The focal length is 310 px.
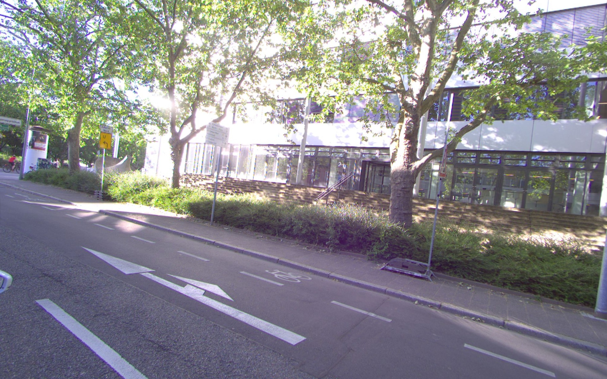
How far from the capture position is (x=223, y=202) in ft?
39.2

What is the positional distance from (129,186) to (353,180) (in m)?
14.3

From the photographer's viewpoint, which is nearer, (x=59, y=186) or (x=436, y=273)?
(x=436, y=273)

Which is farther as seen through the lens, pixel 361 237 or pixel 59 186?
pixel 59 186

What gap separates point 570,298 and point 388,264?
3.60 m

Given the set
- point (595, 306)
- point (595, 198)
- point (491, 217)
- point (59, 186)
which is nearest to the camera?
point (595, 306)

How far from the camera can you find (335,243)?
354 inches

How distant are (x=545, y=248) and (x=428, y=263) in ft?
9.64

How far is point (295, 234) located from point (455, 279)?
459 centimetres

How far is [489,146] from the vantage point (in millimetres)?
18234

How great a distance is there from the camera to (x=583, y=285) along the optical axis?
6369 millimetres

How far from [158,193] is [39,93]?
15671mm

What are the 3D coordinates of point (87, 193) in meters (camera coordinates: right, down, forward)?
(-11.80, -0.24, 16.92)

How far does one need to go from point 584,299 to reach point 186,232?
982 cm

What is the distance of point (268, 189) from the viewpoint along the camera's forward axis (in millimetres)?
20250

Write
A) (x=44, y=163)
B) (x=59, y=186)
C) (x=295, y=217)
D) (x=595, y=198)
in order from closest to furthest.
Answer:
(x=295, y=217), (x=595, y=198), (x=59, y=186), (x=44, y=163)

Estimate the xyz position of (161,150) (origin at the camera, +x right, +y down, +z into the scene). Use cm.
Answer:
(-1330, -426, 2892)

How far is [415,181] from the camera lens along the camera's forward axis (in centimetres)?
866

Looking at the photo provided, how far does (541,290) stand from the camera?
21.3 feet

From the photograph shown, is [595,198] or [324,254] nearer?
[324,254]

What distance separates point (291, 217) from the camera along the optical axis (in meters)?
9.83

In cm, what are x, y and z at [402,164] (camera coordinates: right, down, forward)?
(270, -89, 864)

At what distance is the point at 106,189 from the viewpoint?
15.6m
